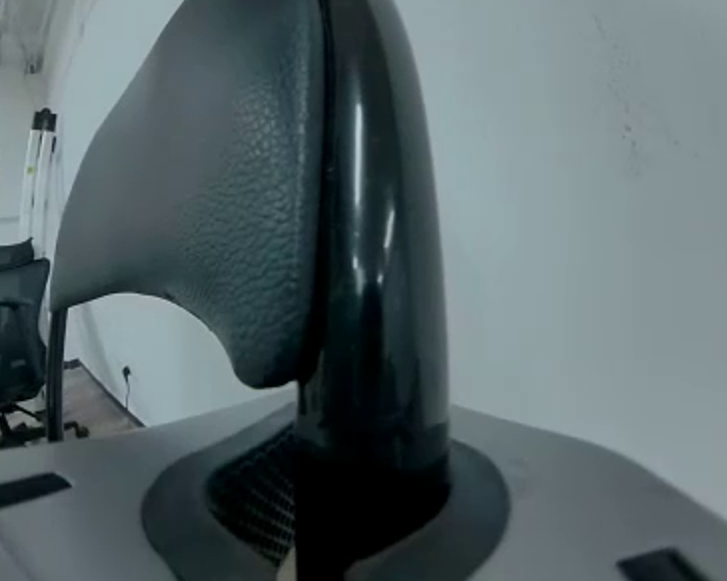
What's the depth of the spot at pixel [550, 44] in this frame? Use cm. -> Depth: 19.3 centimeters.
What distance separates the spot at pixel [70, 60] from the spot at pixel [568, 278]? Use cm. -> roughly 217.0 centimeters
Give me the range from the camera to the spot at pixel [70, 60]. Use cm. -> About 86.1 centimeters from the camera.
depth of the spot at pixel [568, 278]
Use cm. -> The depth is 25.6 centimeters.
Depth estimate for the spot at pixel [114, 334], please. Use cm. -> Around 97.4 centimeters.
